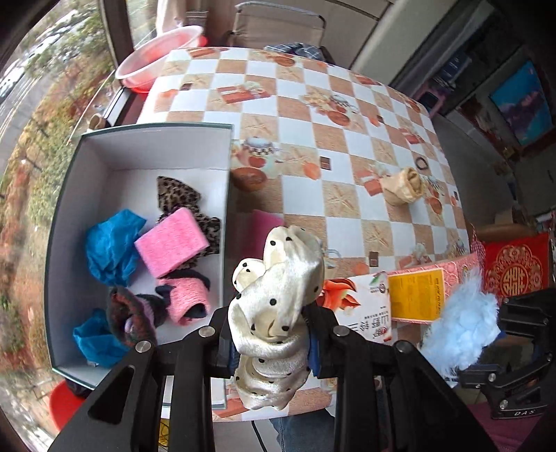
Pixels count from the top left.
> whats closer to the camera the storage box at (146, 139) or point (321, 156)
storage box at (146, 139)
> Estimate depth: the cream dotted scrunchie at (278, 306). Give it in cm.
7.2
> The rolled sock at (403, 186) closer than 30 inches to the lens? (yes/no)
yes
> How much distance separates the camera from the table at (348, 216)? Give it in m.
0.323
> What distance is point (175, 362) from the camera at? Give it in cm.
6.3
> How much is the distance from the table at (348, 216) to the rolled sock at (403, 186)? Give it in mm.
111
